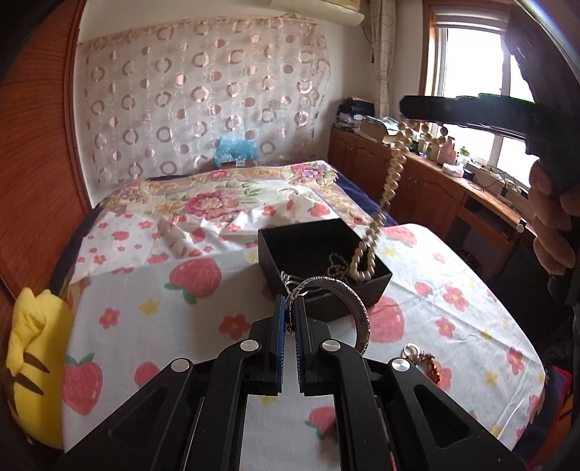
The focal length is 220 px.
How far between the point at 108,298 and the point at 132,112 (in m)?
1.907

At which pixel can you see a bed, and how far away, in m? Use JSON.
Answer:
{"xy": [120, 366], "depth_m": 0.167}

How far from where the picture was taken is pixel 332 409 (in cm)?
16.8

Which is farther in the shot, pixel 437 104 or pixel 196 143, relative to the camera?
pixel 196 143

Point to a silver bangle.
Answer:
[357,312]

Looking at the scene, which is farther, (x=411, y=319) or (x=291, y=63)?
(x=291, y=63)

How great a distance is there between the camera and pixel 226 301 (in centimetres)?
26.4

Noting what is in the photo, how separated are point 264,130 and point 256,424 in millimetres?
2123

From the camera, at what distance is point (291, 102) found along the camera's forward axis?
175.2 cm

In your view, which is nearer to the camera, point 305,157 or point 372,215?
point 372,215

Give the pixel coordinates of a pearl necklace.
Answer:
[393,170]

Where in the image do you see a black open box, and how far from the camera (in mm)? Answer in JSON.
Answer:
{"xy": [365, 292], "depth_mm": 237}

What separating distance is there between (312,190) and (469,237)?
127.8cm

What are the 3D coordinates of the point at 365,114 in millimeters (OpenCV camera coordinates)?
(727, -1269, 1788)

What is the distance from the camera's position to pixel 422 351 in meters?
0.215

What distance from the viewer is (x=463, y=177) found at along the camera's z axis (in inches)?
45.01

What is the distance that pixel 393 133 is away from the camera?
56.81 inches

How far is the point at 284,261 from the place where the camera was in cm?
31.7

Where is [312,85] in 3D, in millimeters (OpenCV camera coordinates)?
(212, -1508, 1688)

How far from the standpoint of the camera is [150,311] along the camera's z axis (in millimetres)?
235

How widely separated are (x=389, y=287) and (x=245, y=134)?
197.1 cm
